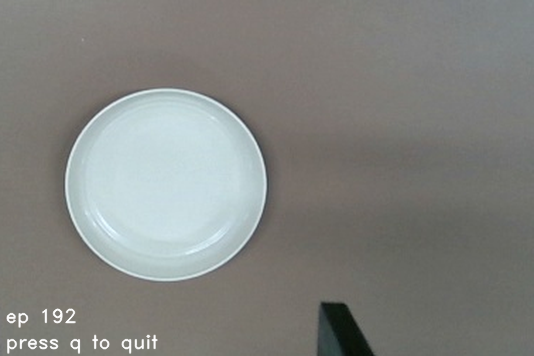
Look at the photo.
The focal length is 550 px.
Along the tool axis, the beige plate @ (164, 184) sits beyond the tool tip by 39.5 centimetres.
